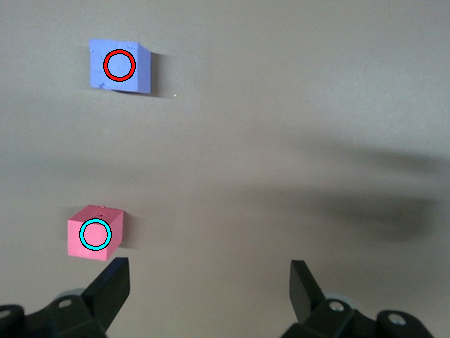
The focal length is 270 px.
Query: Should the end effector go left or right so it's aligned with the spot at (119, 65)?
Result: Left.
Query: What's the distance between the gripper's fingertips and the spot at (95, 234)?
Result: 30.3 centimeters.
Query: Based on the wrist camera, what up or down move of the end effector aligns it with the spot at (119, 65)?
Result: Up by 18.1 centimeters.
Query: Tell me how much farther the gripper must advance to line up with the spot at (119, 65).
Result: 19.3 centimeters.
